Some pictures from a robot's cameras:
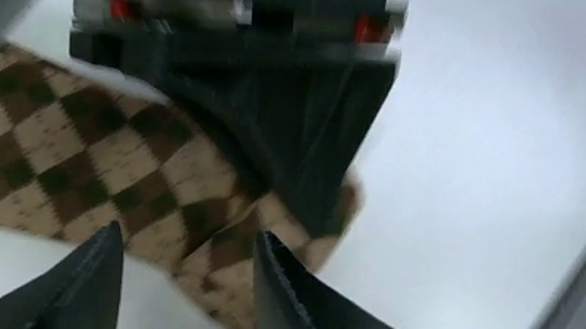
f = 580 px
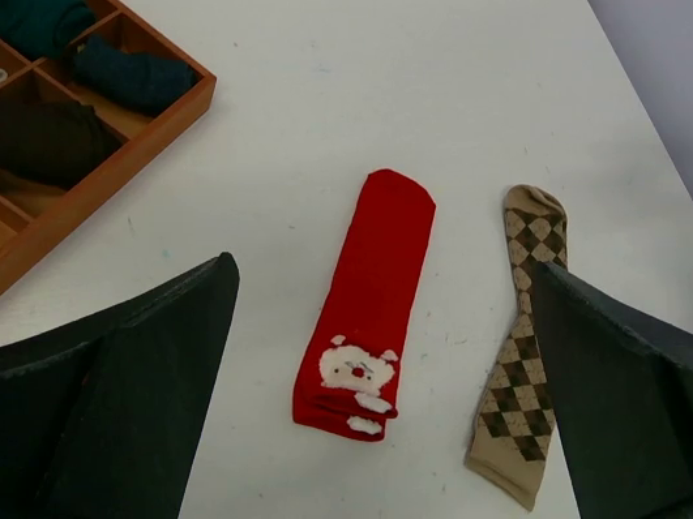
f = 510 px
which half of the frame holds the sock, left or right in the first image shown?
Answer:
left
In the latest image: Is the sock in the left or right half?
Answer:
right
